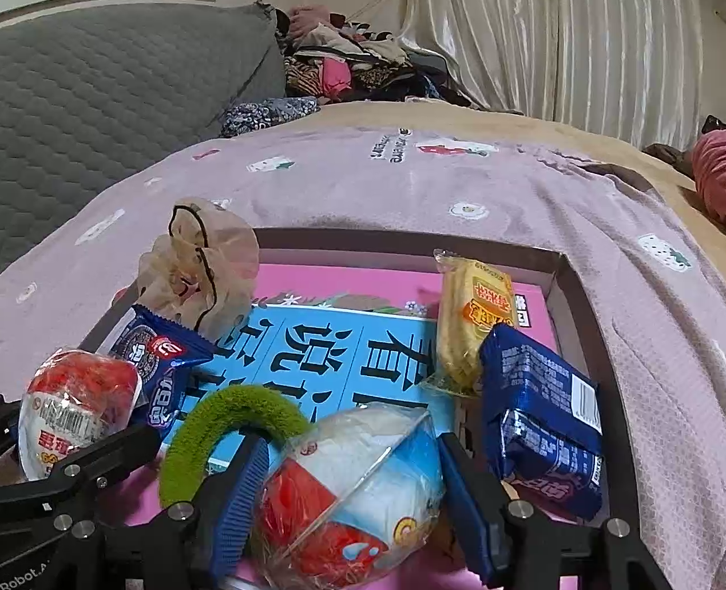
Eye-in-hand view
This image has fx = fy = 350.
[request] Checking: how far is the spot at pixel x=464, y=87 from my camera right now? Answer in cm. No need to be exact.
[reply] 194
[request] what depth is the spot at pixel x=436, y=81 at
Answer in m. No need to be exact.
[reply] 1.69
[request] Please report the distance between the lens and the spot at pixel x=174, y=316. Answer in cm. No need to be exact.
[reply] 20
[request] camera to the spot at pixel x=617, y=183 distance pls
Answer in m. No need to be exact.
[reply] 0.43
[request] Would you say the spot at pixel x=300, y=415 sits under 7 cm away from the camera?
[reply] nope
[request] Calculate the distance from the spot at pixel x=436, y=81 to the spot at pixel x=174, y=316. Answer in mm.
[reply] 2005
